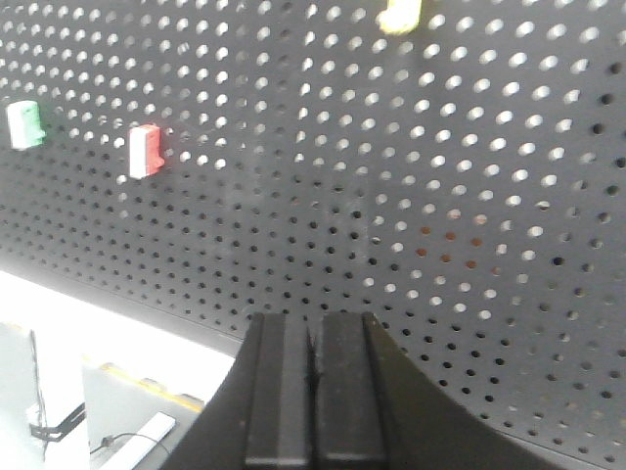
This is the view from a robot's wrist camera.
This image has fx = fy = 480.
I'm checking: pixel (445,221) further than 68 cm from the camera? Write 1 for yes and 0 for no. 0
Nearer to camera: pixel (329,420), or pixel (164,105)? pixel (329,420)
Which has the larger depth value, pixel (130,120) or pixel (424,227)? pixel (130,120)
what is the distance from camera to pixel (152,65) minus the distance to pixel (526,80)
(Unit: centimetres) around 9.2 cm
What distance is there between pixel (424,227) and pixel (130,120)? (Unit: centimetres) around 24.4 cm
